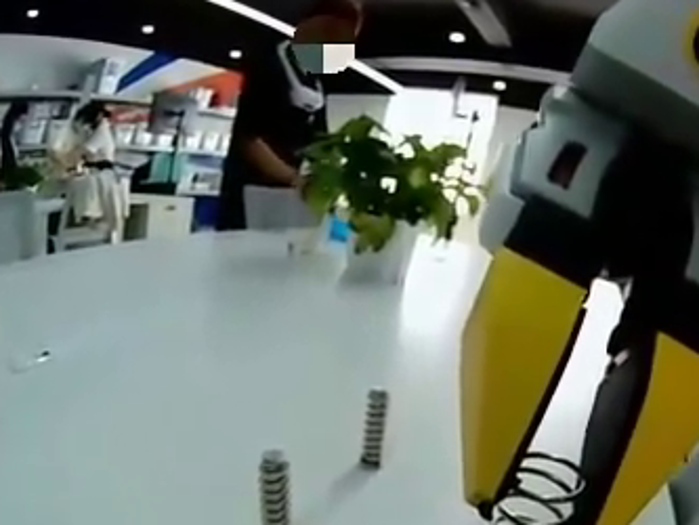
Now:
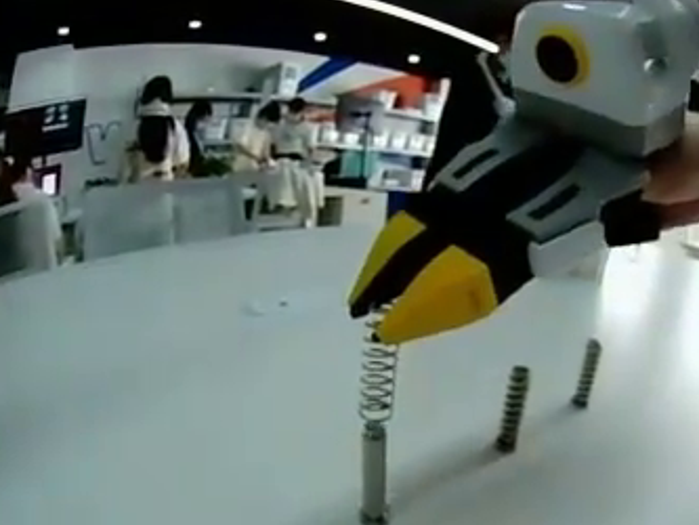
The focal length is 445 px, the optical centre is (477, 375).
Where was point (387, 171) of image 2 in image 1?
[197, 174]
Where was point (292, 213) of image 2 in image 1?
[98, 224]
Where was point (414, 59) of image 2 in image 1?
[236, 55]
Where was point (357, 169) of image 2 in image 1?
[166, 173]
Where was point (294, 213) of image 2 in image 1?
[100, 224]
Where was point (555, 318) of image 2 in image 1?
[348, 339]
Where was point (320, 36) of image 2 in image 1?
[148, 29]
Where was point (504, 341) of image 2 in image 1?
[285, 379]
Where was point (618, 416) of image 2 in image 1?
[422, 472]
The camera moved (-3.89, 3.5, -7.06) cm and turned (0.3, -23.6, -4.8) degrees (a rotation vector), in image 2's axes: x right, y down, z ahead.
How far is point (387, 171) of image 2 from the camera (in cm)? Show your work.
Match in image 1: (197, 174)
Lens distortion: too large to triangulate
Estimated depth ≈ 440.9 cm
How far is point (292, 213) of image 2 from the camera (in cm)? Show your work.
Match in image 1: (98, 224)
Lens distortion: too large to triangulate
Estimated depth ≈ 257.3 cm
